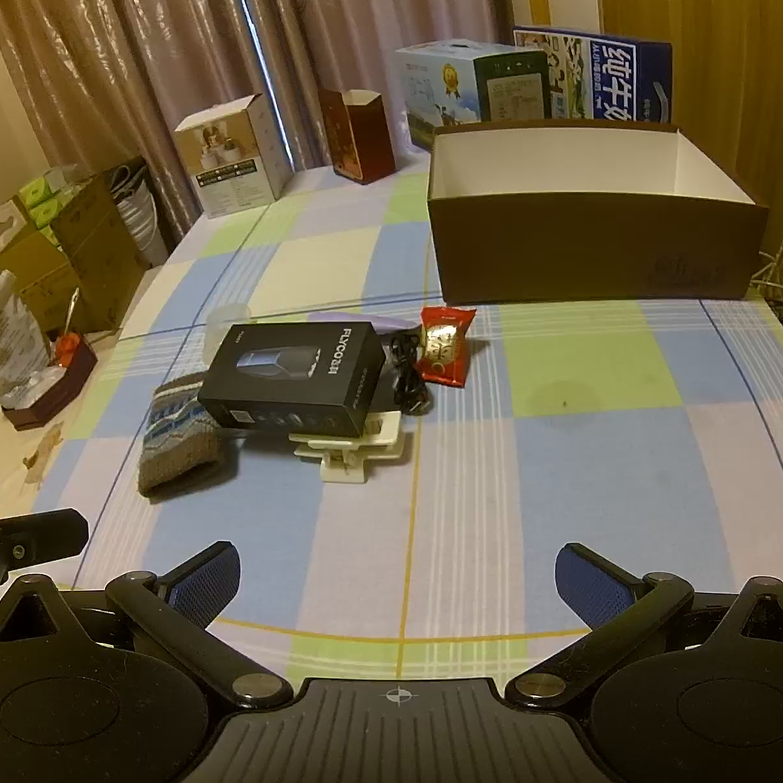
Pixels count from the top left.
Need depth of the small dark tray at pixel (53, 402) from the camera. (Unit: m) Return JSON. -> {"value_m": 0.962}
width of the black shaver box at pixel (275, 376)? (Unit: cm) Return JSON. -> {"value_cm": 8.6}
